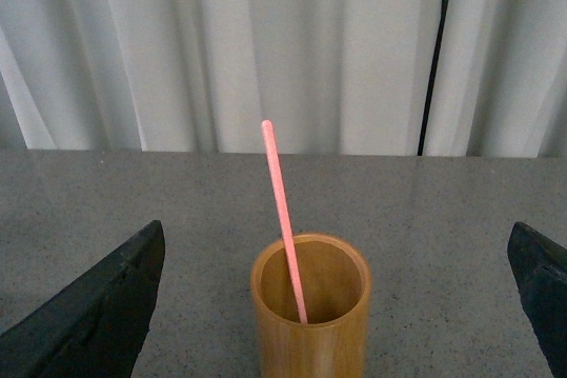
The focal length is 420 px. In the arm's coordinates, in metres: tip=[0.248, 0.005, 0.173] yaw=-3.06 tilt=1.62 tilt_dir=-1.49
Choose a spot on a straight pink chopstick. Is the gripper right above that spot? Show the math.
Straight pink chopstick: at (284, 218)
Going straight down, the gripper lands: below the image
Error right in the image ~ -0.019 m
Error up in the image ~ 0.166 m
Image right, in the arm's axes = (cos(yaw), sin(yaw)) = (cos(-3.06), sin(-3.06)) = (-0.997, -0.082)
Image up, in the arm's axes = (-sin(yaw), cos(yaw)) = (0.082, -0.997)
Move = error right * image right + error up * image up = -0.019 * (-0.997, -0.082) + 0.166 * (0.082, -0.997) = (0.033, -0.164) m
Goal = tip + move = (0.248, 0.005) + (0.033, -0.164) = (0.281, -0.159) m
Length of the move = sqrt(0.033**2 + (-0.164)**2) = 0.167 m
Lined up (within 0.02 m)? 0.167 >= 0.02, so no
